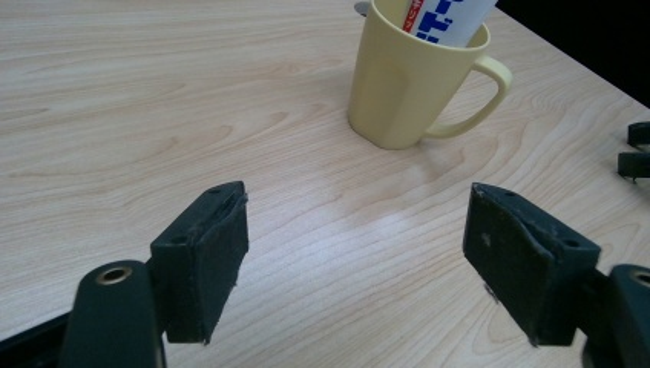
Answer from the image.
point <212, 308> or the mug located at <407, 82> in front: Point <212, 308>
the tube located at <445, 19> ↔ point <311, 167> distance: 13.5 centimeters
measured depth of the tube located at <445, 19>: 20.6 centimeters
point <615, 149> vs point <324, 252> nearer: Point <324, 252>
point <276, 160> distance to camera: 25.5 centimeters
